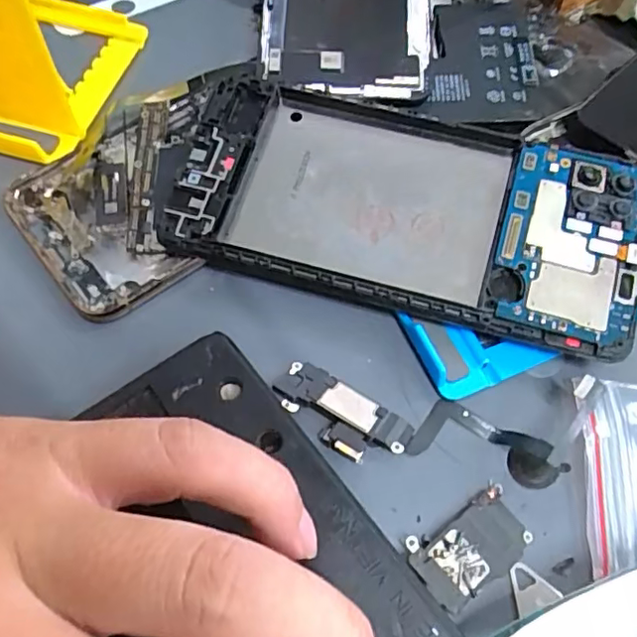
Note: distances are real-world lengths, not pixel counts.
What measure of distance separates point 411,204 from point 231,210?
0.202 feet

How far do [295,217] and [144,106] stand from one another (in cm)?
8.1

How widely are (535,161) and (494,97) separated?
0.146ft

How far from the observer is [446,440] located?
0.579 ft

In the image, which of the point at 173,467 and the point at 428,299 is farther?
the point at 428,299

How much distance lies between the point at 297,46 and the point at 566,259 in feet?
0.437

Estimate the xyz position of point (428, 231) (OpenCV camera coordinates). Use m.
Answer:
(0.037, -0.029, 0.194)

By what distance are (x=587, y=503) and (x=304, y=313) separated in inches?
4.24

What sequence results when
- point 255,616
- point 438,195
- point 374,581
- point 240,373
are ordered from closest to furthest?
1. point 255,616
2. point 374,581
3. point 240,373
4. point 438,195

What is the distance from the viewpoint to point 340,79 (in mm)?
224

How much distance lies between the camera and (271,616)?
98 mm

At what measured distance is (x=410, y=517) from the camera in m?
0.165

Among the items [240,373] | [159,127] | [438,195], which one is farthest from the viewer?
[159,127]

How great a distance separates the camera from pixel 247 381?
0.171m

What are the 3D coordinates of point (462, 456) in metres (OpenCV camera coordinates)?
(0.045, 0.043, 0.174)

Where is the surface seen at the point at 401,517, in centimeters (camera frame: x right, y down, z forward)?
(2.4, 5.9, 16.6)

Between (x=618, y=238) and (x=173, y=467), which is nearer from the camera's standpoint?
(x=173, y=467)

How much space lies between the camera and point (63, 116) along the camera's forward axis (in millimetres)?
228

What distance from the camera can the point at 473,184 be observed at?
20.1cm

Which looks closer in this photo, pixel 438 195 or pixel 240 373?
pixel 240 373

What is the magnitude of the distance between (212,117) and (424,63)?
85 millimetres

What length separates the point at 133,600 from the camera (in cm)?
9.6

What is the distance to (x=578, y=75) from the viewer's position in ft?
0.787
